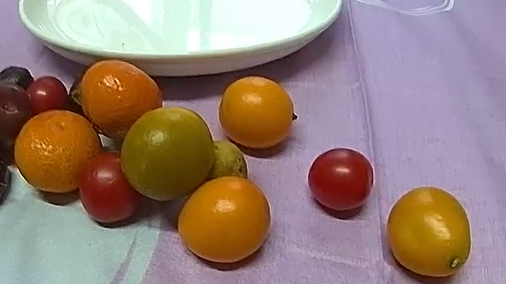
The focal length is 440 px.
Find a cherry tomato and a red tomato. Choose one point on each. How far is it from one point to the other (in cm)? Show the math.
Cherry tomato: pixel (341, 179), depth ≈ 19.6 cm
Red tomato: pixel (108, 186), depth ≈ 18.8 cm
Gap in the image plane ≈ 10.4 cm
Depth gap = 19.6 - 18.8 = 0.8 cm
Distance = sqrt(gap in the image plane^2 + depth gap^2) = sqrt(10.4^2 + 0.8^2) = 10.4 cm
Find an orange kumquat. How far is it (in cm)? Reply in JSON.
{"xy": [429, 230], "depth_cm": 16.7}
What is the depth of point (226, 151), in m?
0.201
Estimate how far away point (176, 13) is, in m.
0.335
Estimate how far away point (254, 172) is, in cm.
22.5
